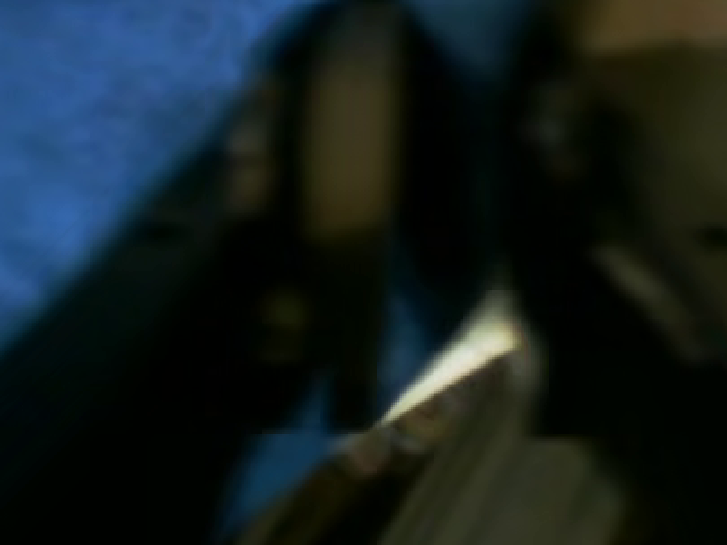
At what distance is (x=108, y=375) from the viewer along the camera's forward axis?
7.0cm

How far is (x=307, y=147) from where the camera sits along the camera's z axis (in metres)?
0.10

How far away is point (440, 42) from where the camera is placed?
10.7 cm

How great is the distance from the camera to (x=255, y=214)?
0.289ft

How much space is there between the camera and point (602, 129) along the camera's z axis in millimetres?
92

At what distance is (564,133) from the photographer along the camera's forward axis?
9.2cm

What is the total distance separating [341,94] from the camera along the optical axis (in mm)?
97
